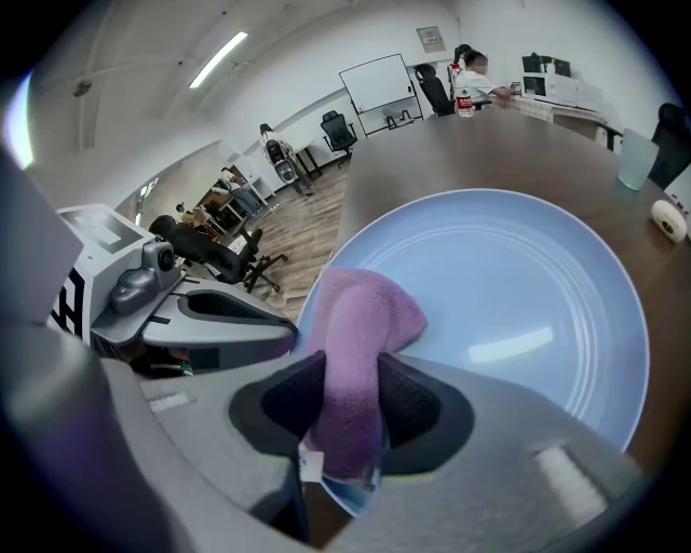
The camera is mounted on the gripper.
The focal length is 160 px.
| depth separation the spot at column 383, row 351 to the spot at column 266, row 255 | 2014 millimeters |
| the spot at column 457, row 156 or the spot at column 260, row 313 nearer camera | the spot at column 260, row 313 |
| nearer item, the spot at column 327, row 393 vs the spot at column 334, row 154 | the spot at column 327, row 393 |
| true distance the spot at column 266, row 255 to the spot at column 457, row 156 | 2295 millimeters |
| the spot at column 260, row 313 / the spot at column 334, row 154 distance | 4232 millimeters |
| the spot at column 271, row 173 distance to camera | 3675 millimeters |
